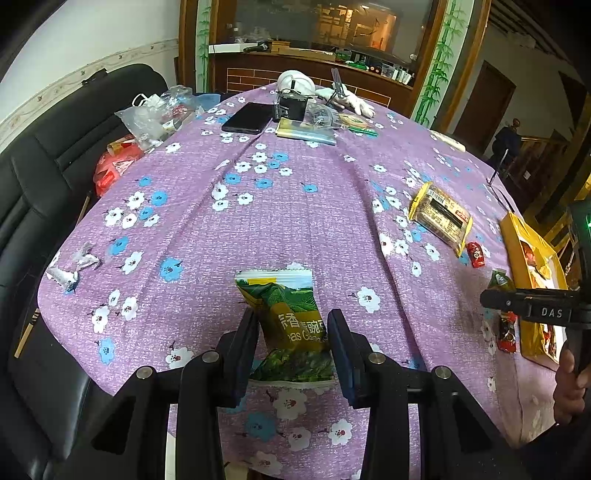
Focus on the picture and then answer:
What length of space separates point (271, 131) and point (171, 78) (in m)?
1.464

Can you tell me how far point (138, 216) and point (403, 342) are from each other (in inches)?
11.86

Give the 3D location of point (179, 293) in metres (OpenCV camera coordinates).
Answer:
(-0.095, 0.033, 0.173)

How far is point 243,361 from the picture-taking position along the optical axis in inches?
3.13

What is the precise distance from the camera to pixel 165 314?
0.519ft

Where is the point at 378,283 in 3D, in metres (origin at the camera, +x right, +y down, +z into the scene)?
(0.085, 0.028, 0.210)

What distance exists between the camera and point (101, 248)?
0.183 metres

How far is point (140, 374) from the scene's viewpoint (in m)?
0.060

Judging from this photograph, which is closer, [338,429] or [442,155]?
[338,429]

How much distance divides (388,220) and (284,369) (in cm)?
20.8

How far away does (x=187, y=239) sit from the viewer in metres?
0.207

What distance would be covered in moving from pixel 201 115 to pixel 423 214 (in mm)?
440

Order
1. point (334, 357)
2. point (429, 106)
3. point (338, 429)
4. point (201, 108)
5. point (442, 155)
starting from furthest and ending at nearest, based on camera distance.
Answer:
point (429, 106), point (201, 108), point (442, 155), point (338, 429), point (334, 357)

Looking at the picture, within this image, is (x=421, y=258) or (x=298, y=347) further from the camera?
(x=421, y=258)

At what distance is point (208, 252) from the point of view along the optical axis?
0.204 m

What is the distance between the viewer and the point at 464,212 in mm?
260

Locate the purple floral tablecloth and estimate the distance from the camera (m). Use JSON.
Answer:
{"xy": [296, 207], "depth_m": 0.254}

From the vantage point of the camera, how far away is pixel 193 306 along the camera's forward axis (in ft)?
0.555
